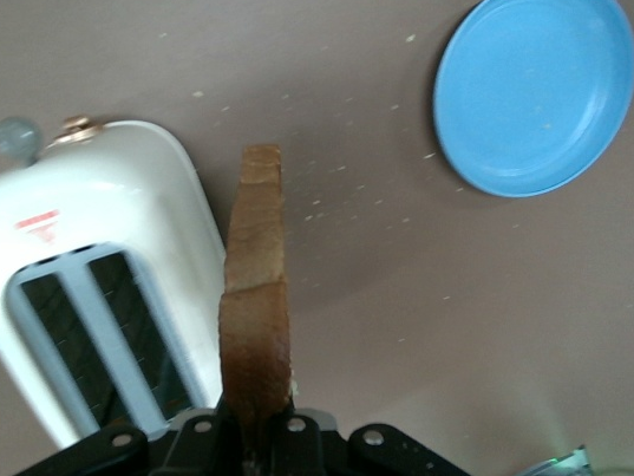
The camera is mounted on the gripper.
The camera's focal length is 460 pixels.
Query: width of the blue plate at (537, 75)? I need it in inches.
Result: 8.0 in
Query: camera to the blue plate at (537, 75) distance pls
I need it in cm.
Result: 43.3 cm
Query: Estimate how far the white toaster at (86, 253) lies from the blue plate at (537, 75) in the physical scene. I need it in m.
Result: 0.423 m
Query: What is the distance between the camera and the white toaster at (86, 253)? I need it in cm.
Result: 26.7 cm
